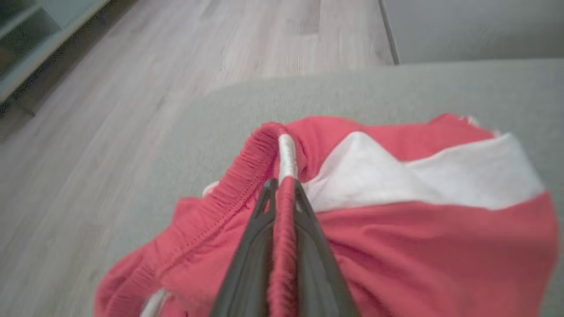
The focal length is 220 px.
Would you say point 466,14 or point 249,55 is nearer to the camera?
point 466,14

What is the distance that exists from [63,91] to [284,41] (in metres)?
1.237

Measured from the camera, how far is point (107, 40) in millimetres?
1330

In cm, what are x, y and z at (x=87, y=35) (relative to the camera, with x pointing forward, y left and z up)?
(144.7, 137.9, 94.7)

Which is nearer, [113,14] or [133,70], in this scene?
[133,70]

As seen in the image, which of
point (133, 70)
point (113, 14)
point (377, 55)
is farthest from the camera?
point (113, 14)

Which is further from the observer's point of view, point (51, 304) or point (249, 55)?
point (249, 55)

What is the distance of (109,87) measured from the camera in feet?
3.442

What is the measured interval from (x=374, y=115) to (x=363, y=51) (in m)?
0.780

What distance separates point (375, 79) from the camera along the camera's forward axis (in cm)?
24.1

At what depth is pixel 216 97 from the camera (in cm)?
29.0

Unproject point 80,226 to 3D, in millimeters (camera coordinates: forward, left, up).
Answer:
(678, 659, -193)

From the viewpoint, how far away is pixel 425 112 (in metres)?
0.197

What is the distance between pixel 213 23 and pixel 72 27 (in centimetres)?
86.9

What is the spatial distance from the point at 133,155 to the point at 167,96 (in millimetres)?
302

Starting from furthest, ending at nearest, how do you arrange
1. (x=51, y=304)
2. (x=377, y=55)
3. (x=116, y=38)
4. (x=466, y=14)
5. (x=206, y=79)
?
(x=116, y=38) > (x=206, y=79) > (x=377, y=55) > (x=51, y=304) > (x=466, y=14)

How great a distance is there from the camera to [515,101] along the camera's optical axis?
185 millimetres

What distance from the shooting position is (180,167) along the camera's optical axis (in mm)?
236

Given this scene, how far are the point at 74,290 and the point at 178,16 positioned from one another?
4.822 feet

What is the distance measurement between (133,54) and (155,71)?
0.987 ft

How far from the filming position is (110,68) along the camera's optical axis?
1.142m

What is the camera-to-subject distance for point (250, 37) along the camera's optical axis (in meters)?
1.022

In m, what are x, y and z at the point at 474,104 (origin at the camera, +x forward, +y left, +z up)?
(0.192, -0.178, 0.059)
